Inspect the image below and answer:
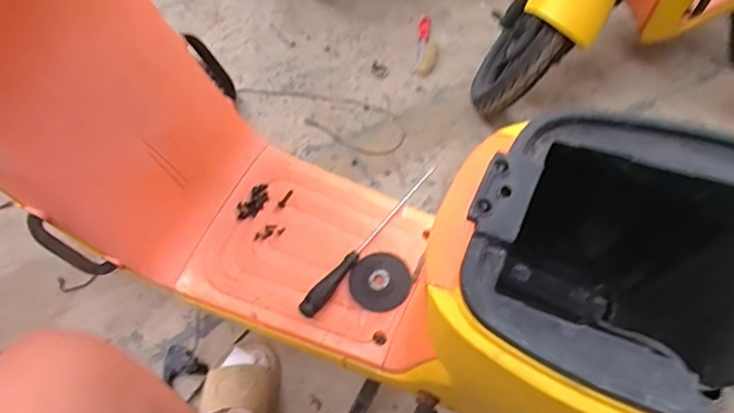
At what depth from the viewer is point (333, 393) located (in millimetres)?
977

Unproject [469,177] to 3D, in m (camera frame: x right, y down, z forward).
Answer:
(0.098, -0.028, 0.534)

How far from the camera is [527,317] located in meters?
0.43

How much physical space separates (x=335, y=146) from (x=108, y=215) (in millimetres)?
683

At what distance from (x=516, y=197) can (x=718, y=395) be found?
0.667 ft

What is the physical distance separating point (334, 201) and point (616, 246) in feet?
1.36

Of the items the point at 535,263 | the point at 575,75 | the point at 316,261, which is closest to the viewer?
the point at 535,263

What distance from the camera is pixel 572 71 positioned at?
4.997 ft

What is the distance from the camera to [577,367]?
15.82 inches

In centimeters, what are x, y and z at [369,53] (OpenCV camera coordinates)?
(0.7, -42.4, 156.4)

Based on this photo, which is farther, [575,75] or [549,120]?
[575,75]

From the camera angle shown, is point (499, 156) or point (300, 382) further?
point (300, 382)

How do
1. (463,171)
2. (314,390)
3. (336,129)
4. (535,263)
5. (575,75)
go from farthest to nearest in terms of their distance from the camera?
1. (575,75)
2. (336,129)
3. (314,390)
4. (535,263)
5. (463,171)

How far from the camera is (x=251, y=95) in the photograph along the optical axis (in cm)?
142.5

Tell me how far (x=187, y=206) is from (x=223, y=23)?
36.71 inches

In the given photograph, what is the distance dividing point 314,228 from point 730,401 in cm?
58.4

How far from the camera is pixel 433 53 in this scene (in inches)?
61.56

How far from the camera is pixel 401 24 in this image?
1.66 meters

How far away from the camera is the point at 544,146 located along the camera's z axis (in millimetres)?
510

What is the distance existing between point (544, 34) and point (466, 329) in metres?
0.87

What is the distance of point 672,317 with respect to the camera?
0.57 metres

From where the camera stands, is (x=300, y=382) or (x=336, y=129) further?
(x=336, y=129)

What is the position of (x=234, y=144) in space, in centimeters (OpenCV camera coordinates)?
(-20.8, -9.8, 89.6)
